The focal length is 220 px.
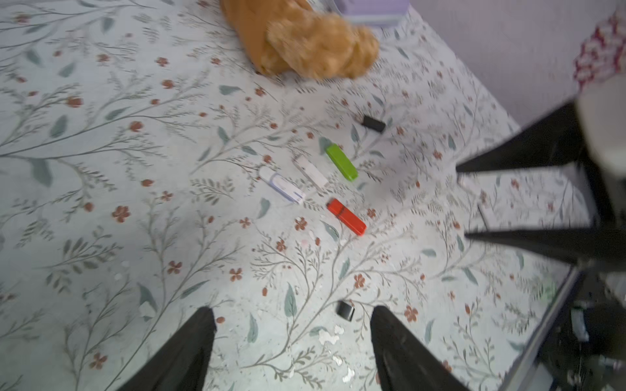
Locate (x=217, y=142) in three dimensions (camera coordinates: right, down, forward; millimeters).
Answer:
(-102, -61, 281)

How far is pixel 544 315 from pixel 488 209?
6.26 inches

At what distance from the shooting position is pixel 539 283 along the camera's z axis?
0.348 m

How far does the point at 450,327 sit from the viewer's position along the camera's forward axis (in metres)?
0.281

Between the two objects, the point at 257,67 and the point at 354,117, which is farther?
the point at 354,117

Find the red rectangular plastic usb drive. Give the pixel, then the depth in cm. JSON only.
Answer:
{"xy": [346, 217], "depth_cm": 28.6}

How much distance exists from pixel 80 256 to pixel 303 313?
0.734 ft

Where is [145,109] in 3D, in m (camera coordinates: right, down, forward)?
(-0.190, -0.099, 0.275)

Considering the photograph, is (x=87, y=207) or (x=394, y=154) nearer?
(x=87, y=207)

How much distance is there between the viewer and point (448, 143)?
414 millimetres

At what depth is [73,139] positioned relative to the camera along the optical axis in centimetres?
24.5

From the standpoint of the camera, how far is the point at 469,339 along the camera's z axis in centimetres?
28.3

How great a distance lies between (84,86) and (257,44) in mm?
217

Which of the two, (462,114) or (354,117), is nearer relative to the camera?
(354,117)

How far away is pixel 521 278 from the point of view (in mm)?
342

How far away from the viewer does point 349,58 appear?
0.884ft

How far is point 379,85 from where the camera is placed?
0.416 m

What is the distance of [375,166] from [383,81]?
18.9cm
